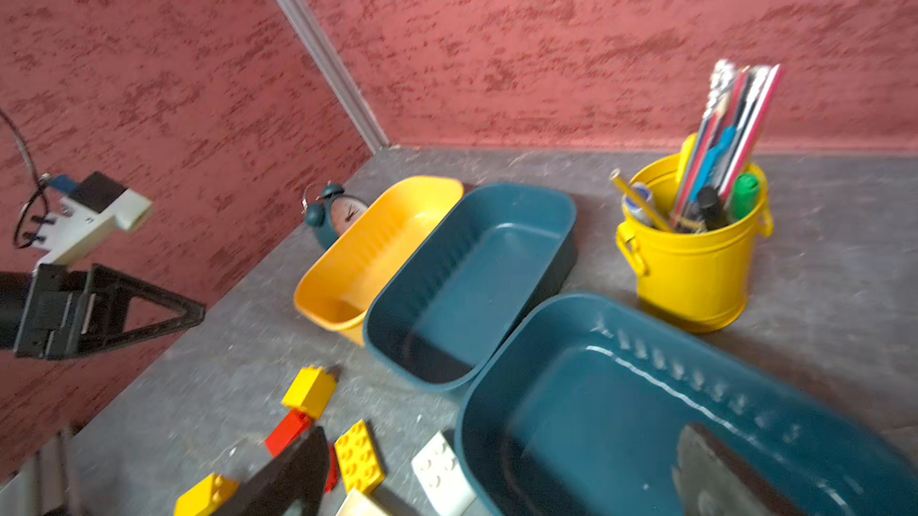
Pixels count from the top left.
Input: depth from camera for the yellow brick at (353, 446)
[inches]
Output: 13.8 in
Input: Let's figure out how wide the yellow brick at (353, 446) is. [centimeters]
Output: 3.9 cm
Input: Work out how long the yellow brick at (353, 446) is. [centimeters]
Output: 6.2 cm
